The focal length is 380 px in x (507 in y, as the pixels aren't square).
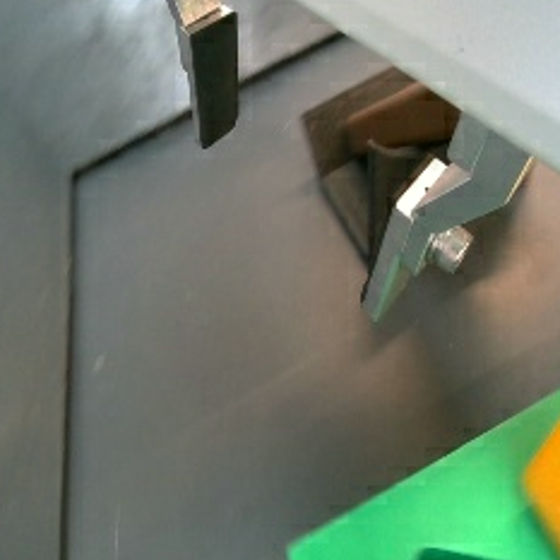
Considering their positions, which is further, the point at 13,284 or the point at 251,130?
the point at 251,130

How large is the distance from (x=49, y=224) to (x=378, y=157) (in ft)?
0.89

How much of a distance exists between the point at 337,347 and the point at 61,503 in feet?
0.56

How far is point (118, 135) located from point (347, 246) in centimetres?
25.0

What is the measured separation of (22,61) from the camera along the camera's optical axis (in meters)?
0.35

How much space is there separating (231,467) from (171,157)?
24.0cm

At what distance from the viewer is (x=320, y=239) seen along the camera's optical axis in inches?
10.69

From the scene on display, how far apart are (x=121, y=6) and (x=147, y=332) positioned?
0.26 metres

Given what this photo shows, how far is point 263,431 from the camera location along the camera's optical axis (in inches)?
8.30

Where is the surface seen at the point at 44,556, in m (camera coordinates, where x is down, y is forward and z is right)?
(0.105, 0.185, -0.119)

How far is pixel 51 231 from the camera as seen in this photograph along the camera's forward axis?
30.4 cm

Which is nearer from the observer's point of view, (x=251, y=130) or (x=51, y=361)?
(x=51, y=361)

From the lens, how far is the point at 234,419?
0.713 ft

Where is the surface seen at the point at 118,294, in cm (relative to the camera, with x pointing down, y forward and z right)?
(0.8, 28.3, -12.3)

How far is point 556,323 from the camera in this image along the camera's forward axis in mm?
210

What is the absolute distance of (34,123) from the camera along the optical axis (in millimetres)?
358

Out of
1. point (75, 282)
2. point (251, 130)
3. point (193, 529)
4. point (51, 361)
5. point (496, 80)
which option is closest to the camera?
point (496, 80)

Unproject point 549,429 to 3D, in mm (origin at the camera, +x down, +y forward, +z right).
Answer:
(40, 139, 97)

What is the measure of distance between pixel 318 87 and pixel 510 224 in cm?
20.0

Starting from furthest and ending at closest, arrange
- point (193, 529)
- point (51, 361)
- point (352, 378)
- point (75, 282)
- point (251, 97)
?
point (251, 97) → point (75, 282) → point (51, 361) → point (352, 378) → point (193, 529)

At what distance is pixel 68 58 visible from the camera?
0.36 metres

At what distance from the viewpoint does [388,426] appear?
200mm
